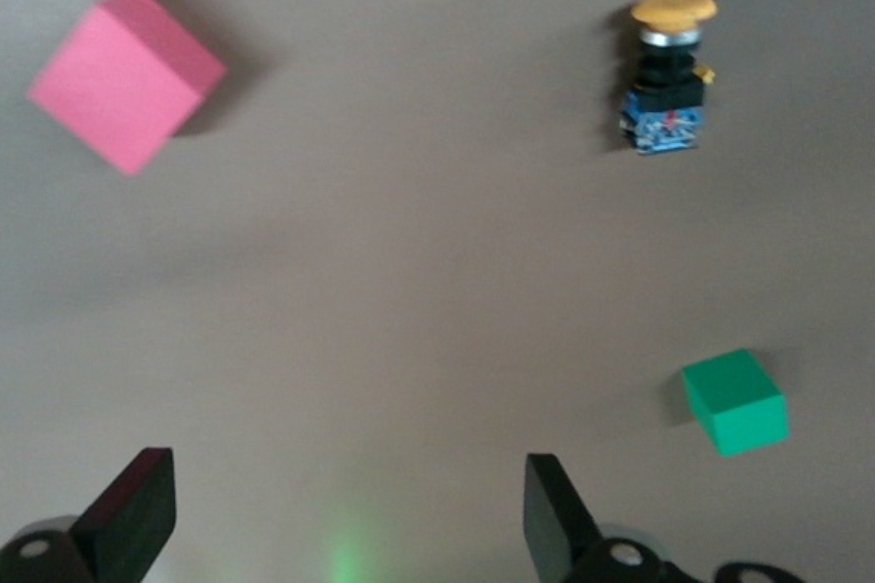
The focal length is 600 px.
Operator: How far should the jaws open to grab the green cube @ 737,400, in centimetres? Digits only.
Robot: 5.7
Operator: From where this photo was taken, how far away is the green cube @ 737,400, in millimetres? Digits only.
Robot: 416
